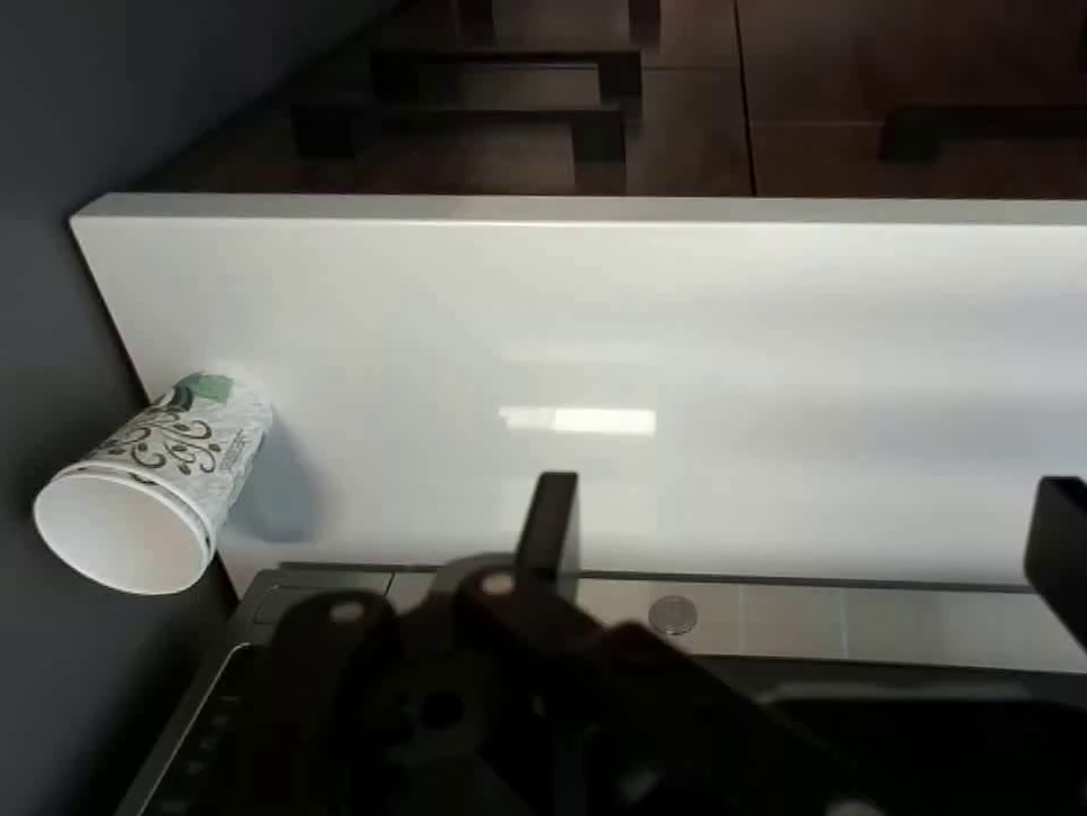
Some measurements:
How wide does the cup near (132, 507) measure?
around 3.4 inches
How far back from the lens is the cup near (132, 507)?
around 17.5 inches
